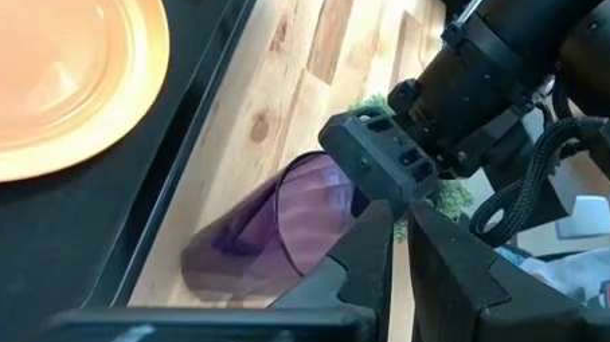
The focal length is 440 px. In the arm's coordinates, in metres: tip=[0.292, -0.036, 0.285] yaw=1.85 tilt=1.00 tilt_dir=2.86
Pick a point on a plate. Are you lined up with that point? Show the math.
Plate: at (53, 35)
Where the gripper would land if it went straight down: (119, 307)
Gap right in the image ≈ -0.094 m
Gap up in the image ≈ 0.193 m
Image right, in the arm's axes = (cos(yaw), sin(yaw)) = (cos(1.85), sin(1.85)) = (-0.276, 0.961)
Image up, in the arm's axes = (-sin(yaw), cos(yaw)) = (-0.961, -0.276)
Move = gap right · image right + gap up · image up = -0.094 · (-0.276, 0.961) + 0.193 · (-0.961, -0.276) = (-0.160, -0.144) m
Target = tip + move = (0.292, -0.036) + (-0.160, -0.144) = (0.132, -0.180) m
Length of the move = √((-0.160)² + (-0.144)²) = 0.215 m
Lined up (within 0.02 m)? 0.215 ≥ 0.02, so no
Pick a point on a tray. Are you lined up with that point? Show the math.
Tray: at (43, 238)
Where the gripper would land if it went straight down: (119, 307)
Gap right in the image ≈ -0.059 m
Gap up in the image ≈ 0.042 m
Image right, in the arm's axes = (cos(yaw), sin(yaw)) = (cos(1.85), sin(1.85)) = (-0.276, 0.961)
Image up, in the arm's axes = (-sin(yaw), cos(yaw)) = (-0.961, -0.276)
Move = gap right · image right + gap up · image up = -0.059 · (-0.276, 0.961) + 0.042 · (-0.961, -0.276) = (-0.024, -0.068) m
Target = tip + move = (0.292, -0.036) + (-0.024, -0.068) = (0.268, -0.104) m
Length of the move = √((-0.024)² + (-0.068)²) = 0.072 m
Lined up (within 0.02 m)? 0.072 ≥ 0.02, so no
